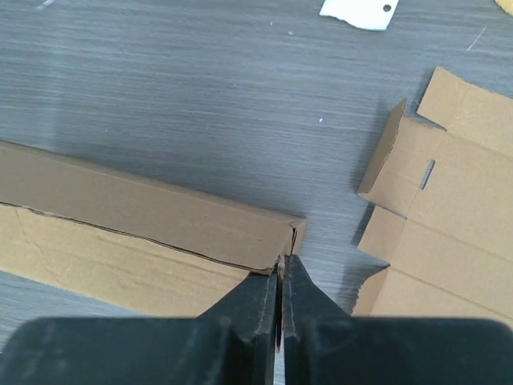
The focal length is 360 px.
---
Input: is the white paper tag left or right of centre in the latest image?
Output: right
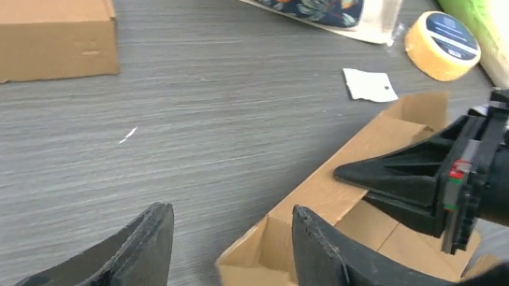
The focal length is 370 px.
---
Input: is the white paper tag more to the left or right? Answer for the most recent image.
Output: right
